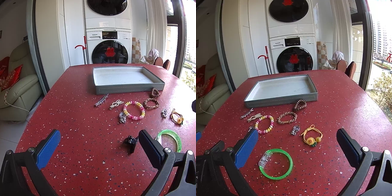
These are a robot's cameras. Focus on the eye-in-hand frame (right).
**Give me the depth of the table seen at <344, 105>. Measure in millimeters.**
299mm

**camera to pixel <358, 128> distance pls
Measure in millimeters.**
210mm

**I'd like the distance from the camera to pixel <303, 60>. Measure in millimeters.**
1175mm

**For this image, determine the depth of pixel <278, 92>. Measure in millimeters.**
423mm

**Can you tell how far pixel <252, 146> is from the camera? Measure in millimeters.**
88mm

